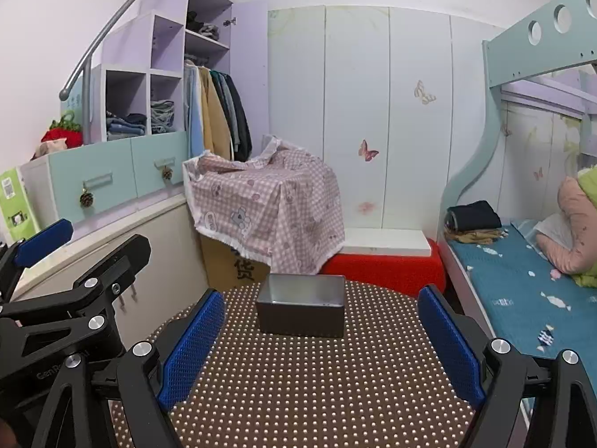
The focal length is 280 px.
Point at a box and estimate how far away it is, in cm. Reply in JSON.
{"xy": [292, 304], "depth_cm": 41.4}
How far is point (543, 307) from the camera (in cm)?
79.1
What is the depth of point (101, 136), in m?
0.714
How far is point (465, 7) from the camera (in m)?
1.205
